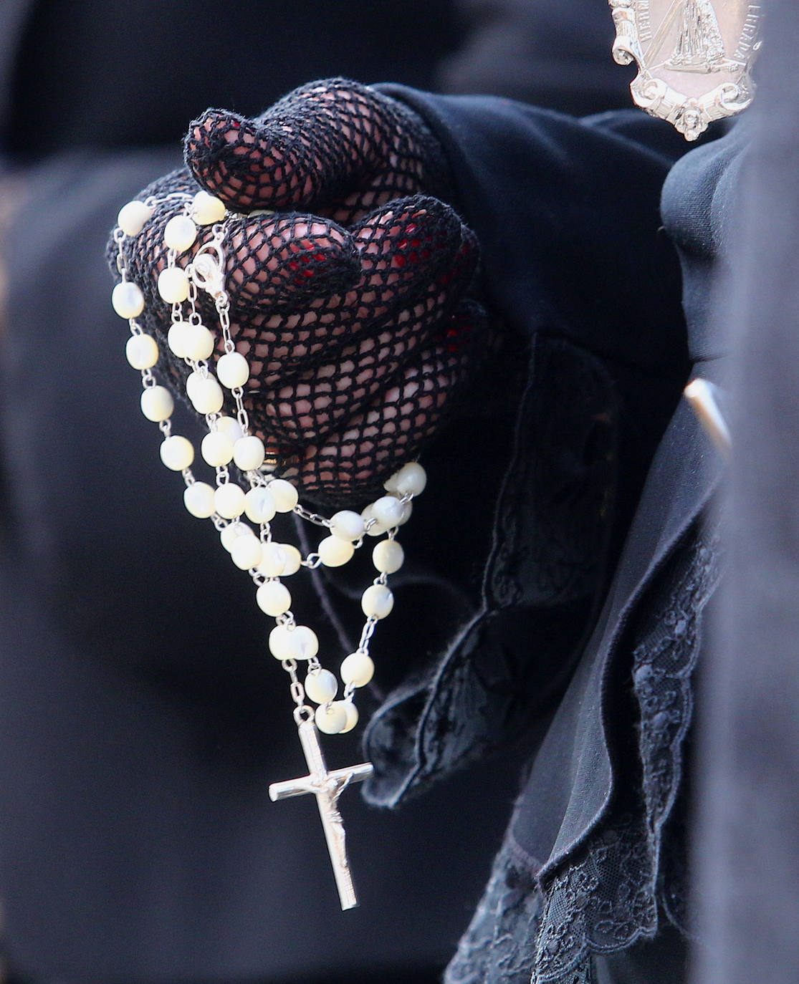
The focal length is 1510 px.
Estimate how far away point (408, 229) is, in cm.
33.2
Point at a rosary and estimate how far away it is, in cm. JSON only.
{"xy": [259, 491], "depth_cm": 34.0}
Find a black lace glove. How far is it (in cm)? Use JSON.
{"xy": [332, 281], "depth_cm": 31.8}
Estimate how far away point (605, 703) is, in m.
0.310
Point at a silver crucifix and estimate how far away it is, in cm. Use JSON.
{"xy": [326, 803], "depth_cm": 35.5}
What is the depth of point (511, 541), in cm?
35.8
